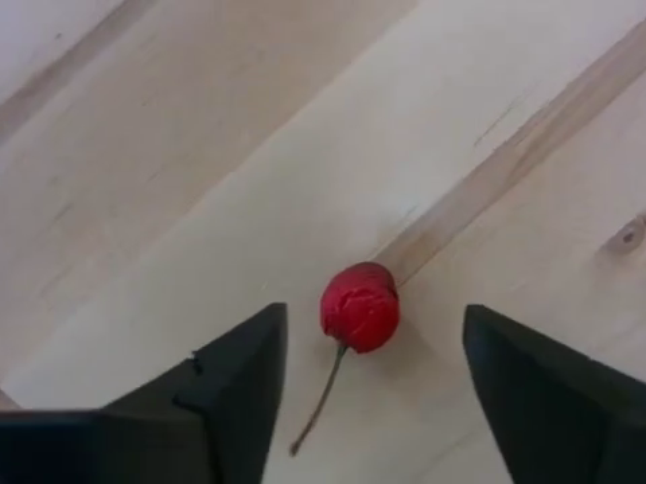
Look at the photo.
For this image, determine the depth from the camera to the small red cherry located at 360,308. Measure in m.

0.107 m.

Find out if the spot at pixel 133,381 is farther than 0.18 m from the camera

No.

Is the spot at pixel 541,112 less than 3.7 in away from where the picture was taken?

No.

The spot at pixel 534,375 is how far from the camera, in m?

0.074 m.

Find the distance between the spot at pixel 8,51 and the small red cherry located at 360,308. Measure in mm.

112 mm.

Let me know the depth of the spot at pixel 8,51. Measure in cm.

11.4 cm.

